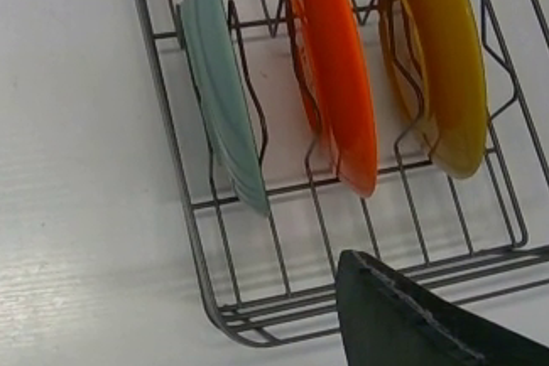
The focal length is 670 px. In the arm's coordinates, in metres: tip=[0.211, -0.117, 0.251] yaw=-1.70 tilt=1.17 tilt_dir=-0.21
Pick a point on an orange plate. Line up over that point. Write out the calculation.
Orange plate: at (328, 44)
Where the gripper would land: (96, 329)
Error right in the image ≈ 0.091 m
Error up in the image ≈ 0.119 m
Image right, in the arm's axes = (cos(yaw), sin(yaw)) = (cos(-1.70), sin(-1.70)) = (-0.129, -0.992)
Image up, in the arm's axes = (-sin(yaw), cos(yaw)) = (0.992, -0.129)
Move = error right * image right + error up * image up = 0.091 * (-0.129, -0.992) + 0.119 * (0.992, -0.129) = (0.106, -0.106) m
Target = tip + move = (0.211, -0.117) + (0.106, -0.106) = (0.317, -0.223) m
Distance to move = sqrt(0.106^2 + (-0.106)^2) = 0.150 m
Lined up already (within 0.02 m)? 0.150 >= 0.02, so no
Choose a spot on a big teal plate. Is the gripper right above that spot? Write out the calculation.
Big teal plate: at (208, 41)
Where the gripper would land: (96, 329)
Error right in the image ≈ 0.037 m
Error up in the image ≈ 0.115 m
Image right, in the arm's axes = (cos(yaw), sin(yaw)) = (cos(-1.70), sin(-1.70)) = (-0.129, -0.992)
Image up, in the arm's axes = (-sin(yaw), cos(yaw)) = (0.992, -0.129)
Move = error right * image right + error up * image up = 0.037 * (-0.129, -0.992) + 0.115 * (0.992, -0.129) = (0.109, -0.052) m
Target = tip + move = (0.211, -0.117) + (0.109, -0.052) = (0.320, -0.169) m
Distance to move = sqrt(0.109^2 + (-0.052)^2) = 0.121 m
Lined up (within 0.02 m)? 0.121 >= 0.02, so no
